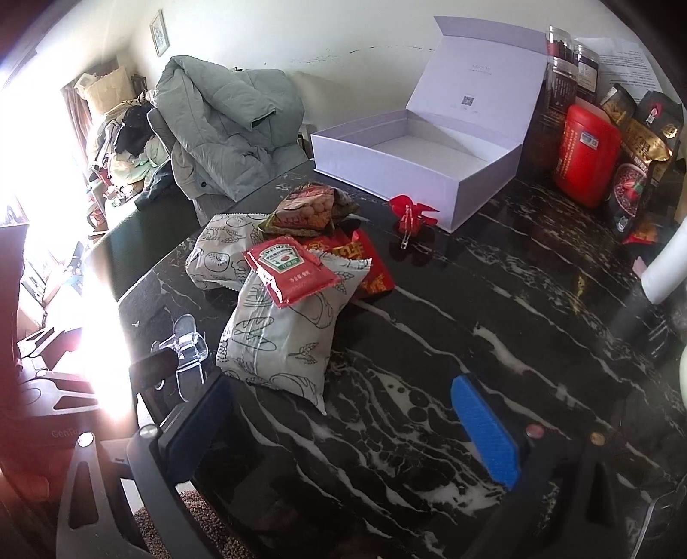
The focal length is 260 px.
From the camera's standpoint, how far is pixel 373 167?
0.27 metres

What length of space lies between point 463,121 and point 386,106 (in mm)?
395

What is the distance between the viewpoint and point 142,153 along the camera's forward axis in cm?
131.6

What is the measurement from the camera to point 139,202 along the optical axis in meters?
0.70

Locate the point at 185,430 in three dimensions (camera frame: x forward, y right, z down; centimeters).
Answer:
(6.9, -5.2, 4.4)

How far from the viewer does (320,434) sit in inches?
5.83

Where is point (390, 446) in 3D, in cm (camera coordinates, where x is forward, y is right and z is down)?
(13.9, 2.9, 8.9)

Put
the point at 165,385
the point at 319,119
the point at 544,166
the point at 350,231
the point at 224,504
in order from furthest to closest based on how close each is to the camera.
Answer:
the point at 319,119 → the point at 544,166 → the point at 350,231 → the point at 165,385 → the point at 224,504

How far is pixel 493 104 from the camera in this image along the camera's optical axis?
0.29 m

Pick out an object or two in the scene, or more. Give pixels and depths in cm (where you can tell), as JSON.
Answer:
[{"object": "small red bow", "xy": [409, 212], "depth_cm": 22.9}, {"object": "red plastic jar", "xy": [586, 155]}, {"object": "red wrapper", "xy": [379, 271], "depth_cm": 20.6}, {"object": "crinkly snack bag", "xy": [309, 209], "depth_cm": 21.5}, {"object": "white cardboard box", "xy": [386, 168], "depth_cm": 25.5}, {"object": "flat red ketchup packet", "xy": [292, 268], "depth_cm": 15.0}]

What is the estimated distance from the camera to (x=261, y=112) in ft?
2.07

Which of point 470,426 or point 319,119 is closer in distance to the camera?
point 470,426

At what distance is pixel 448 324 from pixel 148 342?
0.27 m

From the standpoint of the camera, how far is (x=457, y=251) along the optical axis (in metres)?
0.23

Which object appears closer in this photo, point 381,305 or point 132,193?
point 381,305

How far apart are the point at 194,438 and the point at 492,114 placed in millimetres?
499

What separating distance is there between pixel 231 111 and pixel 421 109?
57.1 centimetres

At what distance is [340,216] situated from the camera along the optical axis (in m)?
0.25
